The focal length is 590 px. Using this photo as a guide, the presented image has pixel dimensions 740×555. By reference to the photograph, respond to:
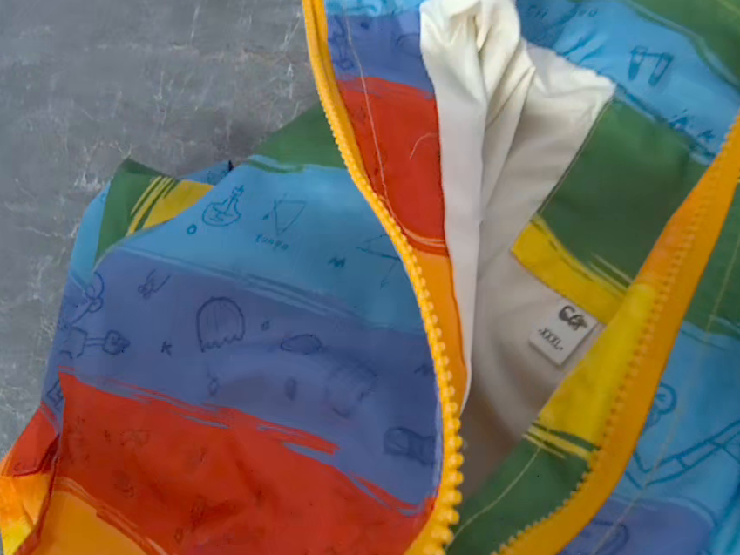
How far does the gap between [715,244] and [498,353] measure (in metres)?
0.08

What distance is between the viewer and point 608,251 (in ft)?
0.68

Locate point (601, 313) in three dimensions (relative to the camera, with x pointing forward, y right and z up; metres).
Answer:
(0.204, 0.083, -0.012)

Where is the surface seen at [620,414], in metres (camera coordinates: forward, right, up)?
(0.170, 0.075, -0.038)

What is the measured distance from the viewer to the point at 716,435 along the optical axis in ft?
0.53

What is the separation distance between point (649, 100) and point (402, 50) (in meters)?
0.10

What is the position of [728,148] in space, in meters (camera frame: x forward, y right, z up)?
(0.188, 0.120, 0.040)

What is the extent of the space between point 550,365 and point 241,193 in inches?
5.66

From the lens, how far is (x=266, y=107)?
329 millimetres

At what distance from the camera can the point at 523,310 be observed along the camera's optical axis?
214mm

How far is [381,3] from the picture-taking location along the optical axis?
0.24m

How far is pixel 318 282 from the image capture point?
0.773 ft

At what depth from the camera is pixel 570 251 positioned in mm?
211

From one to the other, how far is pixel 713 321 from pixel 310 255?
0.479 ft

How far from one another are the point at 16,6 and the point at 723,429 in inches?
20.80

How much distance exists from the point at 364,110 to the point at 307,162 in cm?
4.1

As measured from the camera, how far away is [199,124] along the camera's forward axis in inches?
13.76

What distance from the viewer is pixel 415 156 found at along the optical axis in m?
0.21
